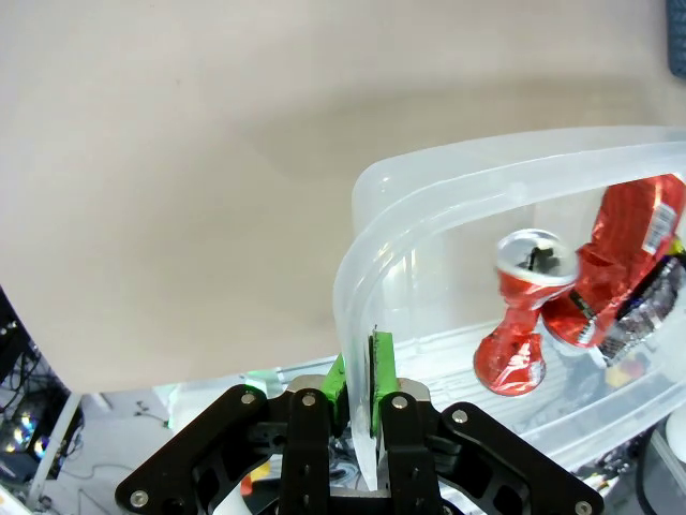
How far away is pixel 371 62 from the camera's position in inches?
12.13

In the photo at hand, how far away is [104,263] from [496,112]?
0.437m

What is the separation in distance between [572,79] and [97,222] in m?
0.519

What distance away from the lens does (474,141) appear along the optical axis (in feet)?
1.148

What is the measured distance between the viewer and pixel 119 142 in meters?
0.314

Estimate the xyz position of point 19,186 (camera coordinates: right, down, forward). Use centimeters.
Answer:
(-35.3, -8.4, 31.3)

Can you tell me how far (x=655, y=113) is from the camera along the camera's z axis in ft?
1.132

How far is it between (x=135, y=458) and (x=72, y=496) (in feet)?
4.104

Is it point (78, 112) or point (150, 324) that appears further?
point (150, 324)

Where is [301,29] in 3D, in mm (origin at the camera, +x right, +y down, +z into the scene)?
(-35, -198, 288)

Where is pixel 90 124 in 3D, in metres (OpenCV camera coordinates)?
(-0.241, -0.132, 0.300)

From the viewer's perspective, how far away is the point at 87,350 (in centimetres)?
42.4

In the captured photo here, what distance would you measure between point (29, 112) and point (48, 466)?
1.608m

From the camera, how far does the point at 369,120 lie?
0.333m

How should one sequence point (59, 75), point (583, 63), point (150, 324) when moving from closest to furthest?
1. point (59, 75)
2. point (583, 63)
3. point (150, 324)

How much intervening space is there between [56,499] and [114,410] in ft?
6.369

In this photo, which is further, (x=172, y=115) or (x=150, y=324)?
(x=150, y=324)

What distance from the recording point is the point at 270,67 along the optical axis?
0.301m

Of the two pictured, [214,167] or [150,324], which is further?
[150,324]

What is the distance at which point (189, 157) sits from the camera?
1.085ft

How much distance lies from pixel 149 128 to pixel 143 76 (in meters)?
0.049

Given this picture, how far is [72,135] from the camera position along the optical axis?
30.1 centimetres

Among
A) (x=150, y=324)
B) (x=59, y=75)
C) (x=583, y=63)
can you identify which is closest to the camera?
(x=59, y=75)
